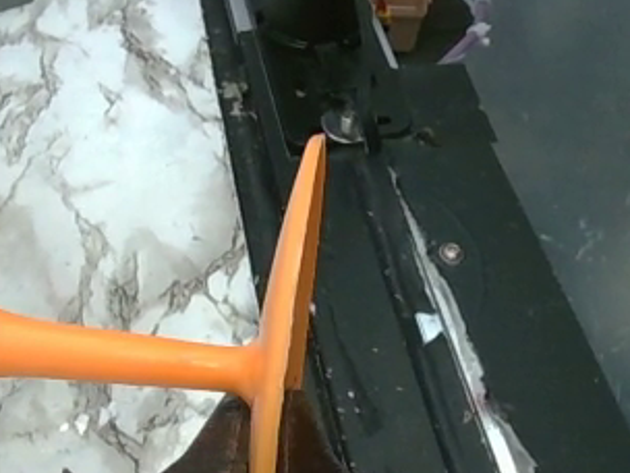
nearest to cam (point 81,79|point 371,393)	point 371,393
point 303,23 camera distance	0.467 metres
3D distance between point 21,382 and point 570,453	0.241 metres
lens-to-point 21,382 distance	0.354 metres
